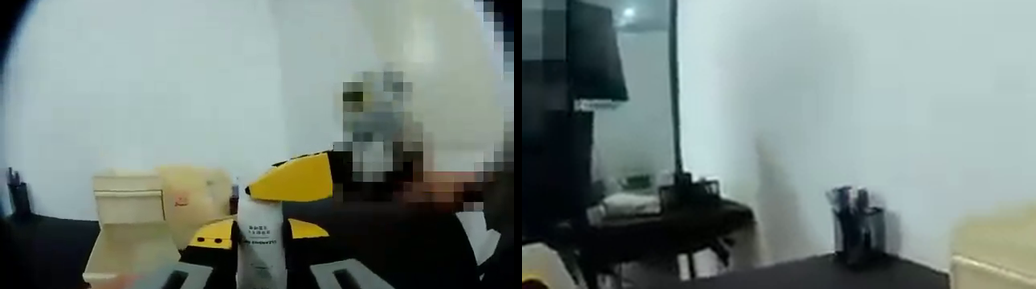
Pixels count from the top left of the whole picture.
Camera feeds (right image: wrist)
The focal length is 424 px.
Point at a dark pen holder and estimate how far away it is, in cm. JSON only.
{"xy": [855, 226], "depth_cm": 74.5}
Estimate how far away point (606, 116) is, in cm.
228.0
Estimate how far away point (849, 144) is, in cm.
87.6
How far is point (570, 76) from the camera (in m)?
1.005
